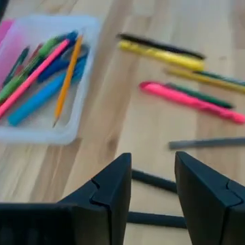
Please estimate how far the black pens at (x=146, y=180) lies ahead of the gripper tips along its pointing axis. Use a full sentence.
Only counting the approach direction, the black pens at (x=146, y=180) is forward of the fingertip plane by 96 mm.
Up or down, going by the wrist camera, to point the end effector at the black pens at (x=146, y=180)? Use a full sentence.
In this camera frame, the fingers aim at the black pens at (x=146, y=180) once they move down.
